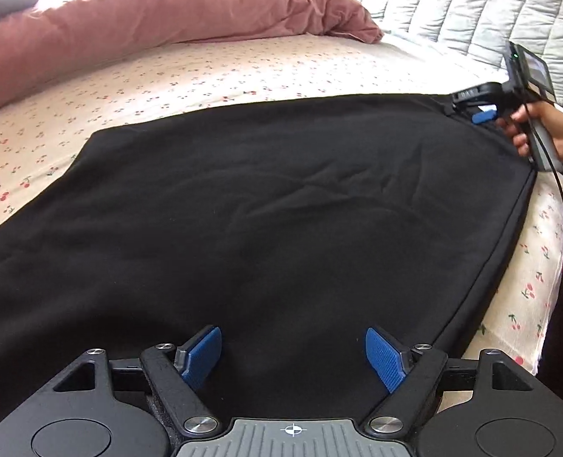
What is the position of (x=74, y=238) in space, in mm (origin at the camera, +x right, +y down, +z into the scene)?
(-125, 3, 162)

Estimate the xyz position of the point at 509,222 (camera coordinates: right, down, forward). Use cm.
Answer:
(20.8, -0.9, 23.6)

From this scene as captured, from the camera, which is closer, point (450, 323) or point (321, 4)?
point (450, 323)

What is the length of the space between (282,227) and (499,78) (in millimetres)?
1099

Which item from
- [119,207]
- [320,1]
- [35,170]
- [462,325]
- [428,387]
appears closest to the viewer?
[428,387]

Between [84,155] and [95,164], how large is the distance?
23 mm

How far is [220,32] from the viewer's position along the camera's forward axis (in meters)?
0.614

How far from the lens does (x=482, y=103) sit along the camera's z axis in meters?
0.358

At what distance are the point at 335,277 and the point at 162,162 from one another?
0.155 m

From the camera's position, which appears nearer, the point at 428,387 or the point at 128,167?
the point at 428,387

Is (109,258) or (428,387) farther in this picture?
(109,258)

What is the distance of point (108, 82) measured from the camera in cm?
39.2

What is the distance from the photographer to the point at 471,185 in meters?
0.271

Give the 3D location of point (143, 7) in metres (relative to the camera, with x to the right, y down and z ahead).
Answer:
(-0.267, -0.426, 0.453)

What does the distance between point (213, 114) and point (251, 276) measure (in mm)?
179

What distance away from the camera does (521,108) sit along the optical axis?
0.300 metres

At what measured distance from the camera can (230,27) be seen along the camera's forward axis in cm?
62.0

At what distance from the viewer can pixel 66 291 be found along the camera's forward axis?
0.135m

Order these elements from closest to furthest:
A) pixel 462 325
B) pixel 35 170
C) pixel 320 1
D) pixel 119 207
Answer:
pixel 462 325 → pixel 119 207 → pixel 35 170 → pixel 320 1

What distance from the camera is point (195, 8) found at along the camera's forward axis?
20.95 inches

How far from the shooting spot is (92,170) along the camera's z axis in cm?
21.0

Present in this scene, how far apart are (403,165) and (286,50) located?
48.8 centimetres

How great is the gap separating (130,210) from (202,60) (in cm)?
40.9
